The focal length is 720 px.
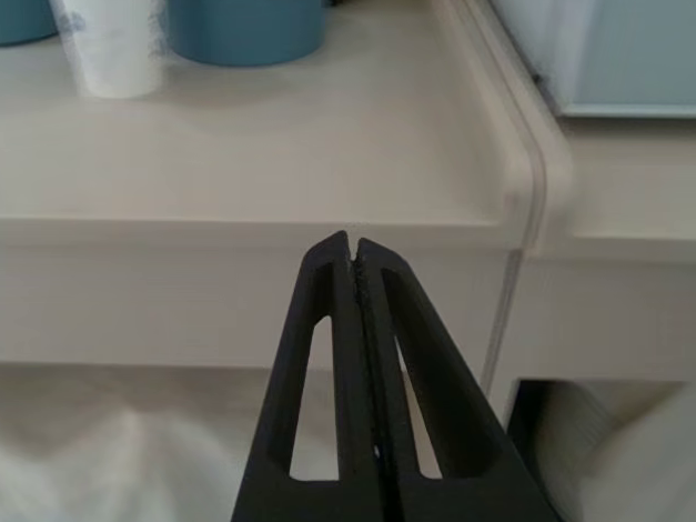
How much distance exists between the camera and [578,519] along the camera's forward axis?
66.1 centimetres

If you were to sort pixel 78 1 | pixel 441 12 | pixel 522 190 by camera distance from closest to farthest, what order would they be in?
1. pixel 522 190
2. pixel 78 1
3. pixel 441 12

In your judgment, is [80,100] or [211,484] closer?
[80,100]

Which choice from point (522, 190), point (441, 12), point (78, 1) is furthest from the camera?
point (441, 12)

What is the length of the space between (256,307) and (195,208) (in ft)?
0.20

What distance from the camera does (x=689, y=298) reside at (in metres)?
0.37

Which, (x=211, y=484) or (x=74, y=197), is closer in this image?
(x=74, y=197)

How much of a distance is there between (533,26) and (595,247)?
0.17 m

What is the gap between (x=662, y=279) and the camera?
36.2 centimetres

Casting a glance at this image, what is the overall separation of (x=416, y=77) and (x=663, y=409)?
0.33 m

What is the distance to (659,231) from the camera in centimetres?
34.8

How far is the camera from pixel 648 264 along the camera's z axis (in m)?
0.35

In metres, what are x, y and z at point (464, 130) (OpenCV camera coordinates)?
(0.065, -0.074, 0.418)

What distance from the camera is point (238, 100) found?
1.451ft

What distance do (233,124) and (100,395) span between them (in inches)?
12.16

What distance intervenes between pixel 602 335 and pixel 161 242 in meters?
0.23

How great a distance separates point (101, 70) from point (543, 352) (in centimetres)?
30.4

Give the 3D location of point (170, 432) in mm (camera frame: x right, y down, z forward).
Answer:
(-151, 145, 594)

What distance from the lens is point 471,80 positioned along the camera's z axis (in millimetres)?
413

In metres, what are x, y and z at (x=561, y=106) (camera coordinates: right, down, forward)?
(0.117, -0.086, 0.414)

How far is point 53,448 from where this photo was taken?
0.59 m

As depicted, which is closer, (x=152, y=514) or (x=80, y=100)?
(x=80, y=100)

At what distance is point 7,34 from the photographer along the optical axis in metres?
0.50
